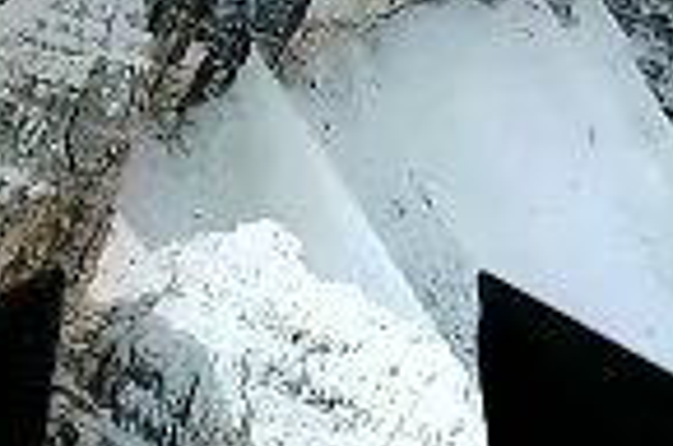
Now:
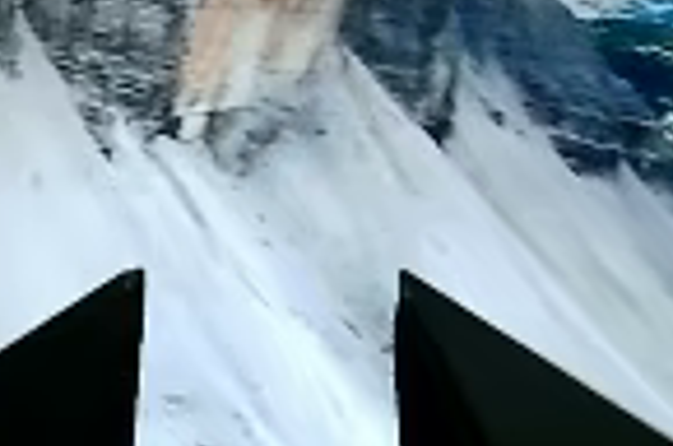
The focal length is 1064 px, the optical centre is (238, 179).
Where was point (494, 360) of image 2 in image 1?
on the gripper
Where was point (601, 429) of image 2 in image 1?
on the gripper
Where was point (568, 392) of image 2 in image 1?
on the gripper
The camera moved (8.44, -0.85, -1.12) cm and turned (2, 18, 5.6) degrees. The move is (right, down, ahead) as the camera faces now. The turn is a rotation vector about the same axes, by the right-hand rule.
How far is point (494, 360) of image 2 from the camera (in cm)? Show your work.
In image 1: it moves with the camera, so can't triangulate
Estimated depth ~ 13.2 cm
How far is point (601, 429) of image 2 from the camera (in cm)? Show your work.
In image 1: it moves with the camera, so can't triangulate
Estimated depth ~ 11.3 cm
